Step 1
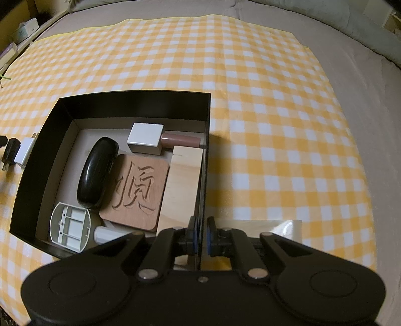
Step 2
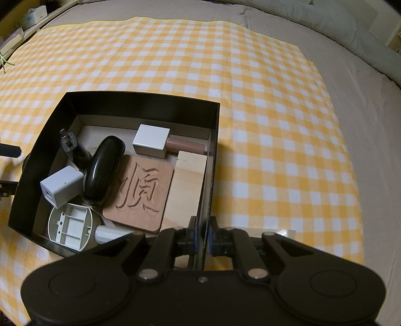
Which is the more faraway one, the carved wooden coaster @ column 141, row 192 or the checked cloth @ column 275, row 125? the checked cloth
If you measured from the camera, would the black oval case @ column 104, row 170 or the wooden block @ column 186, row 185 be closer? the black oval case
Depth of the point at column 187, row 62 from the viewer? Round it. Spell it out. thirteen inches
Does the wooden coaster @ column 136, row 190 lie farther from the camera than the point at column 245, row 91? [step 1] nope
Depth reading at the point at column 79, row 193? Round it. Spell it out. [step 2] seven inches
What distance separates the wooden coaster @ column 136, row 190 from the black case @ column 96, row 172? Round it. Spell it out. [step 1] two inches
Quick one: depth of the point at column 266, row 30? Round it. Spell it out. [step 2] eighteen inches
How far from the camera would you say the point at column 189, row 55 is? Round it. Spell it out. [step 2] thirteen inches
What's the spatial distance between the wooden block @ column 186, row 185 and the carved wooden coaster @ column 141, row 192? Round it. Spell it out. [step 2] two inches
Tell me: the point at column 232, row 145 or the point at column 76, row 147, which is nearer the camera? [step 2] the point at column 76, row 147
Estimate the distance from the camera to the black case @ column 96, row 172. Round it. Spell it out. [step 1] six inches
